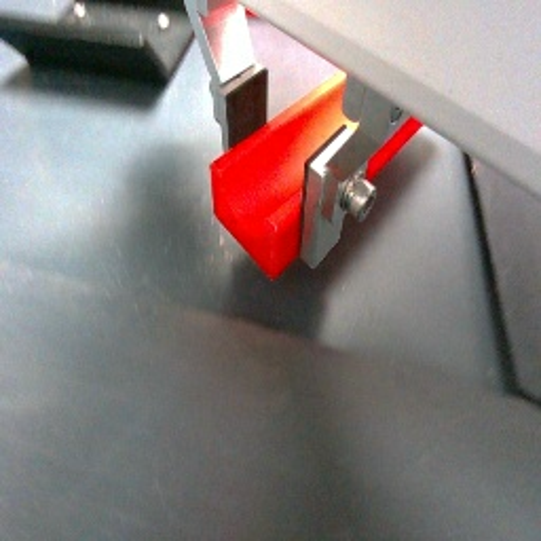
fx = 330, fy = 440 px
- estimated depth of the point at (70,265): 164 millimetres.
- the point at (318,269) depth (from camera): 163 millimetres.
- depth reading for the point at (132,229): 175 millimetres.
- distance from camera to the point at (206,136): 213 millimetres.
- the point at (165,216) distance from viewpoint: 179 millimetres.
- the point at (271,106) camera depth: 229 millimetres.
